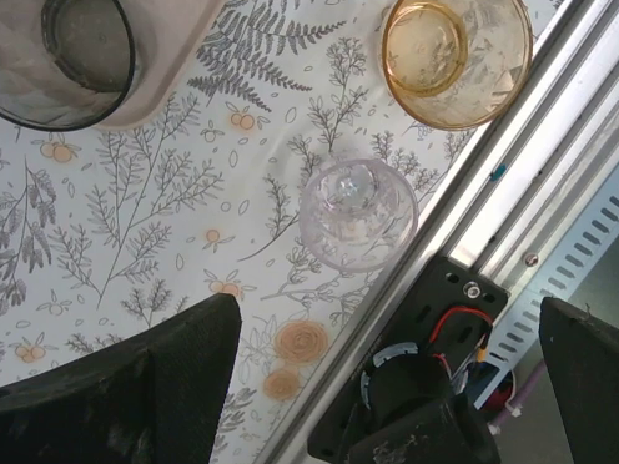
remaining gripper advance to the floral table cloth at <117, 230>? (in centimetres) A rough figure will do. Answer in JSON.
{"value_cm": 12}
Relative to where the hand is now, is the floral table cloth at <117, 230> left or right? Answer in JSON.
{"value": "left"}
